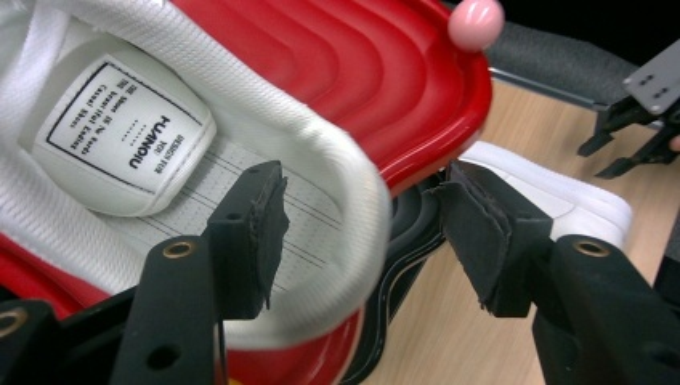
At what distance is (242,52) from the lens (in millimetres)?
218

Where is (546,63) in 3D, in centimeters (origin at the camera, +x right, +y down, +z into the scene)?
(55.1, -34.7, 92.6)

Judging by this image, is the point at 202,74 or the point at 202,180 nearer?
the point at 202,74

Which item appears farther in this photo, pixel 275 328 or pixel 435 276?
pixel 435 276

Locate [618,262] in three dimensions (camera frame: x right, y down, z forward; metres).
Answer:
(0.054, 0.013, 0.067)

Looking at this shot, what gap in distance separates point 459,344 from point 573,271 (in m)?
0.428

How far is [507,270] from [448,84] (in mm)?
174

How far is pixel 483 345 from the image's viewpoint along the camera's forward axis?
0.433m

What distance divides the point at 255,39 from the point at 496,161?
319 millimetres

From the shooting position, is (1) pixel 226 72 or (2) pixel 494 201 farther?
(1) pixel 226 72

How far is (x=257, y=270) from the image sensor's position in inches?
3.26

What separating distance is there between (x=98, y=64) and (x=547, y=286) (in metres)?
0.181

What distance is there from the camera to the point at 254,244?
8.1 centimetres

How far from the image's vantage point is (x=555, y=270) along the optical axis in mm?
71

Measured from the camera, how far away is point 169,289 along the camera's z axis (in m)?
0.062

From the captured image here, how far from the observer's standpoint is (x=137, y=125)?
0.494 ft

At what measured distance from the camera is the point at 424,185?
417mm
